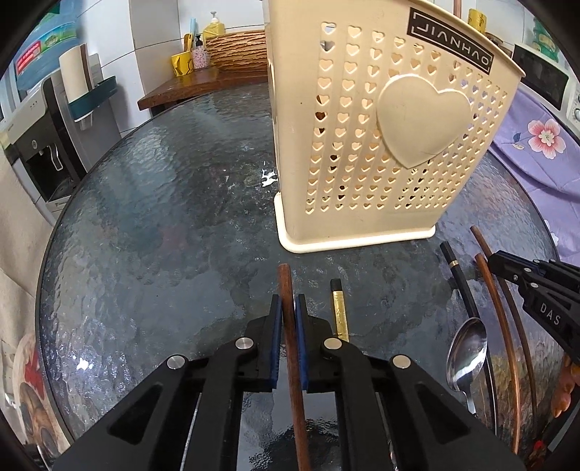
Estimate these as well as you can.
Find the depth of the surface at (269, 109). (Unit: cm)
30.8cm.
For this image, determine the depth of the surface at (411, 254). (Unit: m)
0.153m.
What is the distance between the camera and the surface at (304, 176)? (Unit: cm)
10.1cm.
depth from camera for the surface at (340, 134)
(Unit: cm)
8.2cm.
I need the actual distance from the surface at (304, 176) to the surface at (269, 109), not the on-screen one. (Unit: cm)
27.9cm.
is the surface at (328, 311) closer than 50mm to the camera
No.
